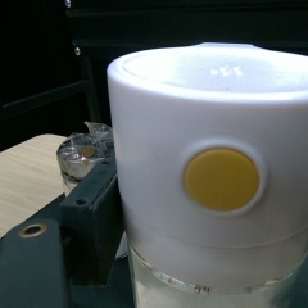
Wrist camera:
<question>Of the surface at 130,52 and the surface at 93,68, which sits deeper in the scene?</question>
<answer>the surface at 93,68</answer>
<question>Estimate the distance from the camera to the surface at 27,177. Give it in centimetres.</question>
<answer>roughly 43.2 cm</answer>
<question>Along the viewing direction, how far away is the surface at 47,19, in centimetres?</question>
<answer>roughly 123.6 cm</answer>
